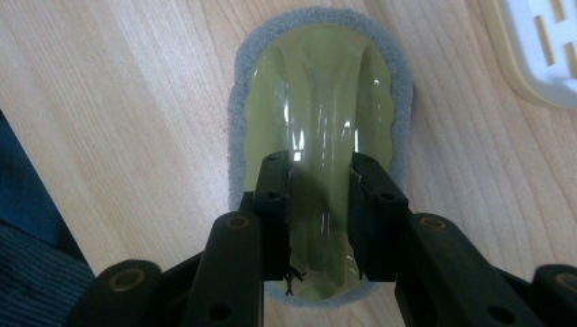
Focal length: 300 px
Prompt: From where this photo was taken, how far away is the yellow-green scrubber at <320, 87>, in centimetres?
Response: 9.4 centimetres

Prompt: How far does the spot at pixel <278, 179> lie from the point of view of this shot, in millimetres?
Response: 85 millimetres

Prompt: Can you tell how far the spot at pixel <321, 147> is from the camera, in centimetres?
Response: 9.4 centimetres

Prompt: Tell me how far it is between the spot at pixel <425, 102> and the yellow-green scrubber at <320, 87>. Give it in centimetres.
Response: 7.8 centimetres

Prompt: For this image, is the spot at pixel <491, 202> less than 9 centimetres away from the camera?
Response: no

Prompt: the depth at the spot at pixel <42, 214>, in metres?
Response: 0.172 metres

